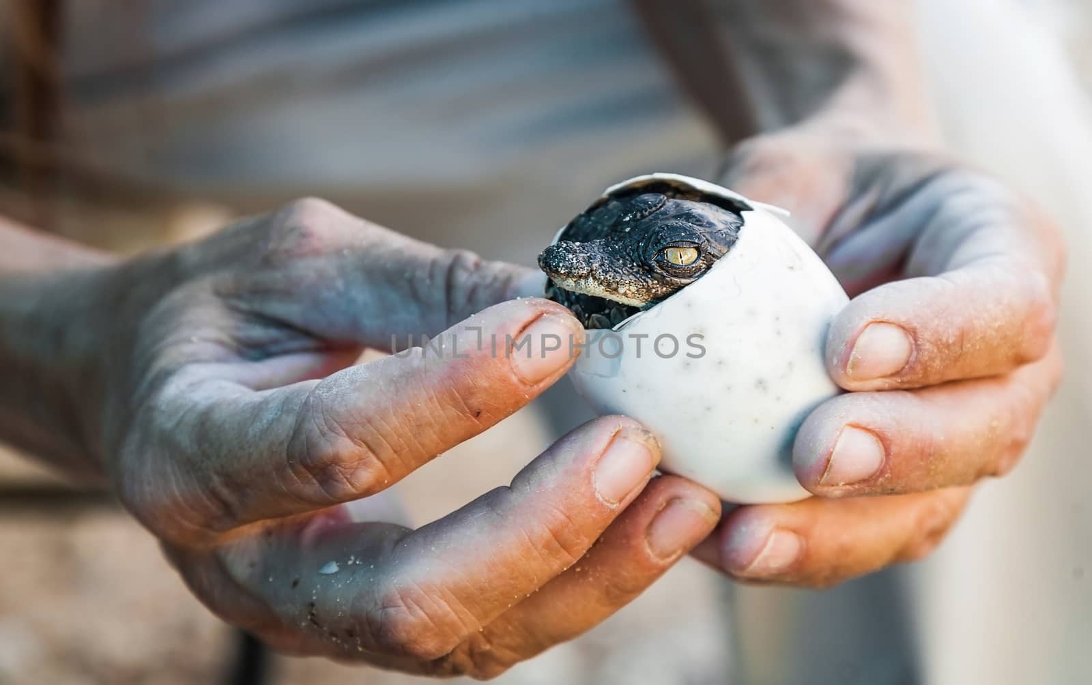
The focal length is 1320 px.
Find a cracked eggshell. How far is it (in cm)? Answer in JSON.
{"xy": [729, 360], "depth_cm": 22.7}
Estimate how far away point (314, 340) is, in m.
0.262
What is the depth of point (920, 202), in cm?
27.8
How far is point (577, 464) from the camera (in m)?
0.219
